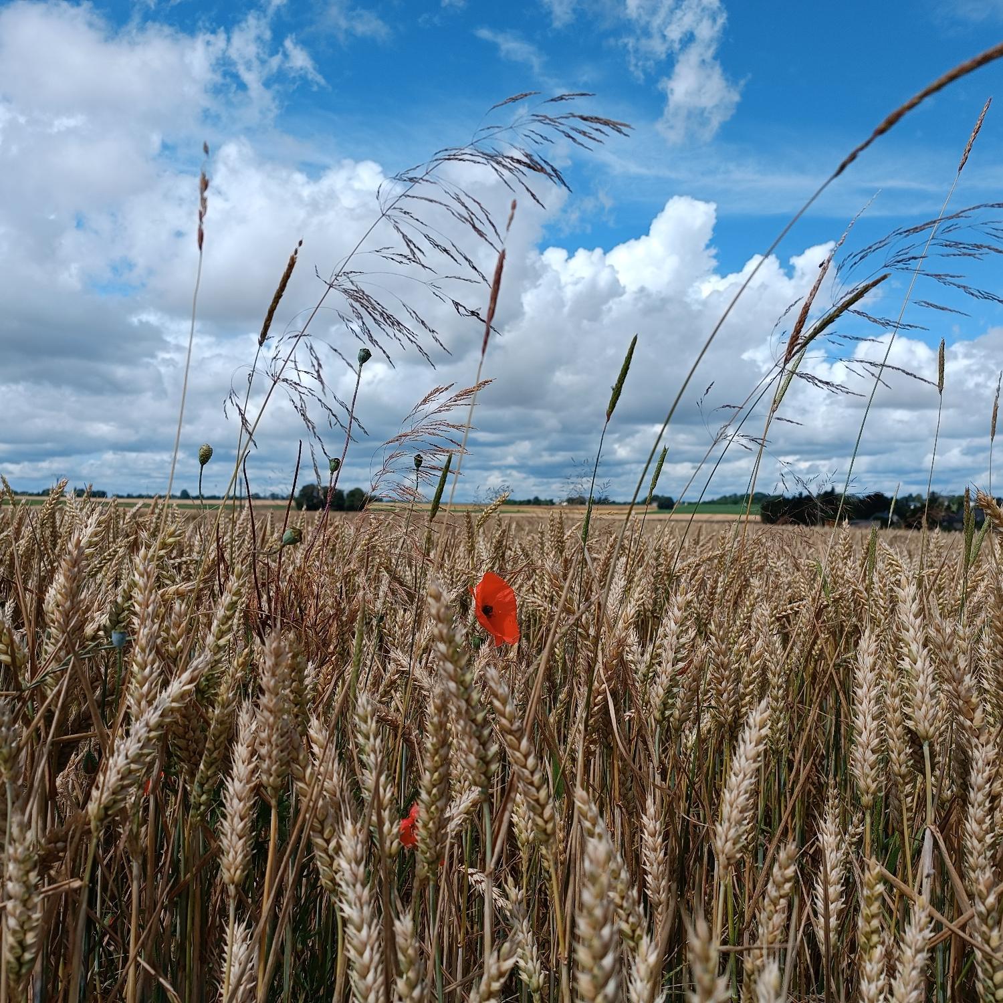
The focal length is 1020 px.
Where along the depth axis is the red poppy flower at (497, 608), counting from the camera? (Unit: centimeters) 75.7 centimeters
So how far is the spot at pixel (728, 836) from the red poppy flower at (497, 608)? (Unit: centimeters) 30.4 centimeters
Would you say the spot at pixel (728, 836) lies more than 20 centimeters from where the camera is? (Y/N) Y
